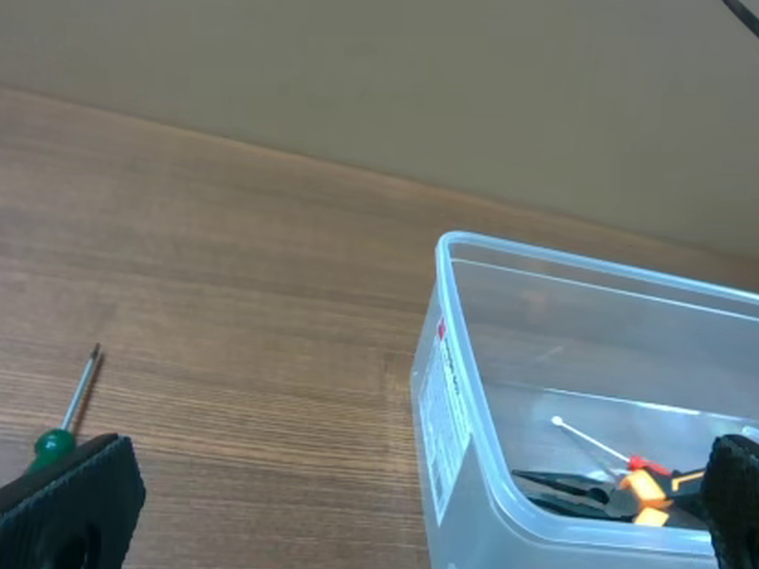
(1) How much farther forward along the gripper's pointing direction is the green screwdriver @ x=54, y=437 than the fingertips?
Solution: 123mm.
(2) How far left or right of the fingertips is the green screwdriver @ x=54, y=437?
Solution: Left 160mm.
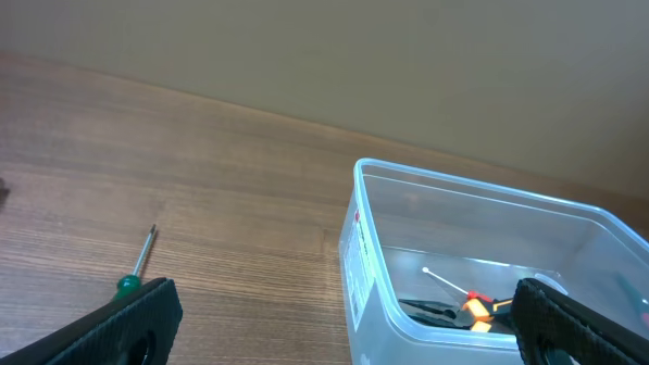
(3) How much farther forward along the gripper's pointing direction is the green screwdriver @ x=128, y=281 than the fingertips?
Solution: 122mm.
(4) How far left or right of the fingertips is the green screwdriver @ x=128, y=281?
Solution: Left 160mm.
